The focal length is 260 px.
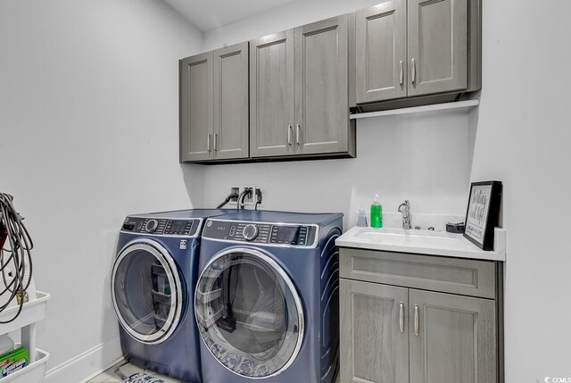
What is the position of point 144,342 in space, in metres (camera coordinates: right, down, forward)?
(-0.91, 0.98, 1.71)

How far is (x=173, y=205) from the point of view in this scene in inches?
92.1

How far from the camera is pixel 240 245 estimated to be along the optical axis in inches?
58.9

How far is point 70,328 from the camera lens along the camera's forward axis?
1.60 meters

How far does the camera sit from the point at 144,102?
208 centimetres

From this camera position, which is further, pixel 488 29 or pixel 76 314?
pixel 76 314

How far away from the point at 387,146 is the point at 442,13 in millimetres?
836

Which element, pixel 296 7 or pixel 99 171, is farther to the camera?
pixel 296 7

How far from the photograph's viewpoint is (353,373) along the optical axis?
56.2 inches

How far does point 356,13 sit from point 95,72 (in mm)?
1769

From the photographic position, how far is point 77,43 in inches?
64.6

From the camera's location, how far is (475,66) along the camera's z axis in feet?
4.83

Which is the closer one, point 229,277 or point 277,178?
point 229,277

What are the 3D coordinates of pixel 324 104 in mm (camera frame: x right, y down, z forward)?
(270, -601, 1829)

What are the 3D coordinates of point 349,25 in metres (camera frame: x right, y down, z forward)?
(0.43, -1.12, 1.78)

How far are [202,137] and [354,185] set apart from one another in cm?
135

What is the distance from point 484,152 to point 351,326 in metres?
1.19

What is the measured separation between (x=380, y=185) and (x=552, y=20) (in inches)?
52.0

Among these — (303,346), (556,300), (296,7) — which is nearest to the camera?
(556,300)

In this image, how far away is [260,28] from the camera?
2.38 m

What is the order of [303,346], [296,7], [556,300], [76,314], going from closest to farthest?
[556,300] → [303,346] → [76,314] → [296,7]

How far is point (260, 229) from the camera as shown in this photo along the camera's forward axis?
150cm

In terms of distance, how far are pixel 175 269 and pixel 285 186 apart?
1.11 meters
